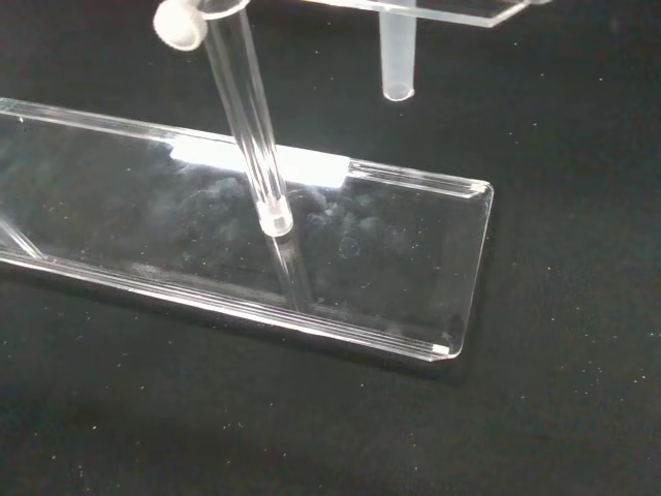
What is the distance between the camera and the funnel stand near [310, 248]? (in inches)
11.9 inches or so.

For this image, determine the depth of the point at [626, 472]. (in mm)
That's 242 millimetres.

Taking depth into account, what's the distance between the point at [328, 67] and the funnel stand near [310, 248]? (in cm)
About 12.5 centimetres.

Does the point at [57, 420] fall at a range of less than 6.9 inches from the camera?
Nope

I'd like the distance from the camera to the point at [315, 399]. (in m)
The depth is 0.266 metres.

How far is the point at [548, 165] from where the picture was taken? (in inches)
It's 12.5 inches away.

